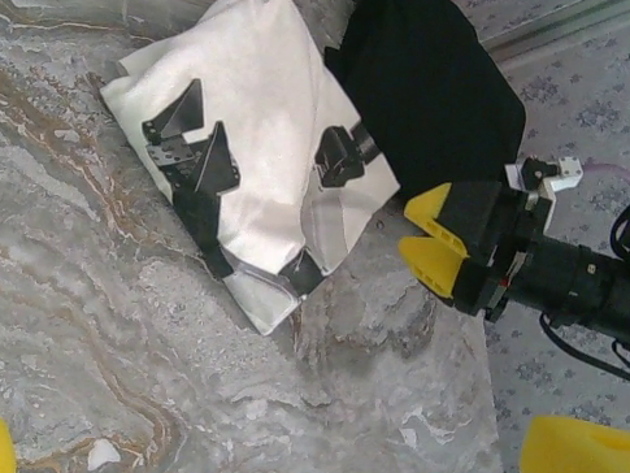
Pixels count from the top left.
[request] Relative to the gripper's current aim, how far over and up or down is the cloth near x=230, y=109?
[reply] About 2.5 cm to the left and 0.8 cm up.
